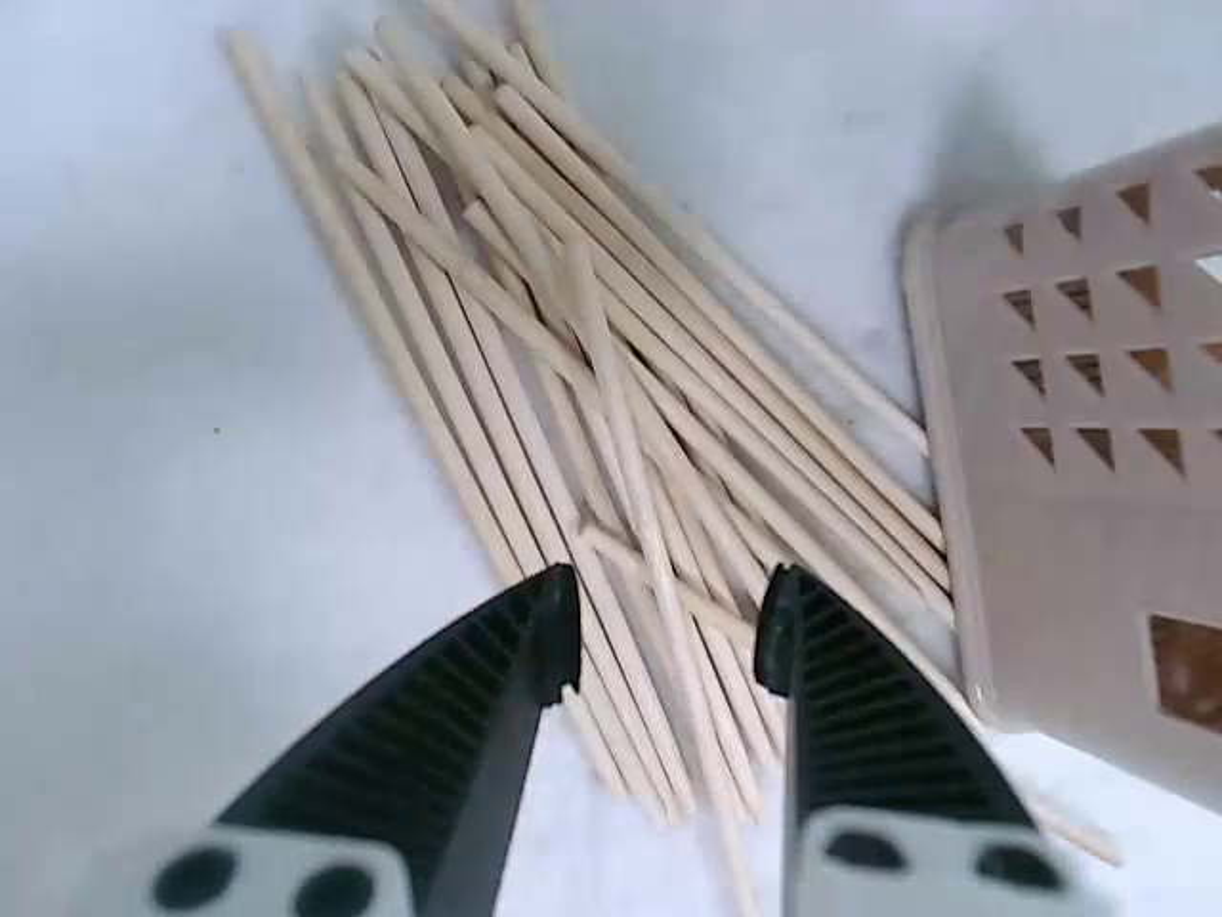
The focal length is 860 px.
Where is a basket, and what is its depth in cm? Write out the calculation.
Location: (1079, 480)
Opposite edges: (1061, 184), (1061, 742)
Apparent span = 742 - 184 = 558 px
Physical span ≈ 13.0 cm
Depth = focal length · physical span / apparent span = 860 · 13.0 / 558 = 20.0 cm
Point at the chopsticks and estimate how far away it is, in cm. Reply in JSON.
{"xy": [575, 383], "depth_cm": 21.1}
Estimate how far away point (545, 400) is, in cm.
20.9
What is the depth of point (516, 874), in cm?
21.1
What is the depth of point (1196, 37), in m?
0.26
